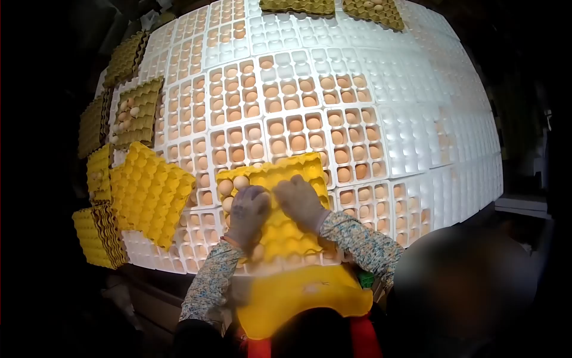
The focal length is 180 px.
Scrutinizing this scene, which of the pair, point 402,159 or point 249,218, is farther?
point 402,159

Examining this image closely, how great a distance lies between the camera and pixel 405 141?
0.511 meters

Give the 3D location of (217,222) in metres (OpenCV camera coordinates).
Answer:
(-0.202, 0.156, 0.549)

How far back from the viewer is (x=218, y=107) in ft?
1.879

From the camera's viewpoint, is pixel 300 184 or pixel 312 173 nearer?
pixel 300 184

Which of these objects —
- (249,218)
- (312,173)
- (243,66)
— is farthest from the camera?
(243,66)

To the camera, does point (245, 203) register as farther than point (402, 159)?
No

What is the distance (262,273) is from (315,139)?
467 millimetres

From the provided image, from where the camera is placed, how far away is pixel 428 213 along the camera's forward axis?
48.7cm

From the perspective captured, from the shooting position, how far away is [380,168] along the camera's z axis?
0.533 metres

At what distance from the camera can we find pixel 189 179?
0.544 metres

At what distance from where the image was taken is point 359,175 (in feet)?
1.860

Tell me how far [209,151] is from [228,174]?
11.5 cm

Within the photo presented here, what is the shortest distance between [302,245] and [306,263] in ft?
0.287

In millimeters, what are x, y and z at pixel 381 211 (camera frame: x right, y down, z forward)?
(336, 125, 536)

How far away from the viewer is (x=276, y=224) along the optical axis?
50.4 cm

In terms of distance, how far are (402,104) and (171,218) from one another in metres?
0.890

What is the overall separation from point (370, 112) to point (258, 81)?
38.3cm

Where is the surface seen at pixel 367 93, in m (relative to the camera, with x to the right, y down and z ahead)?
(0.299, -0.275, 0.538)

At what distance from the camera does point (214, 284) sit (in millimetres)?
340

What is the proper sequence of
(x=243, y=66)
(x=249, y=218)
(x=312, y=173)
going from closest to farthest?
(x=249, y=218), (x=312, y=173), (x=243, y=66)

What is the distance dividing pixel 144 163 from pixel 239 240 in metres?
0.422

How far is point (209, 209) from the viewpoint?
0.550m
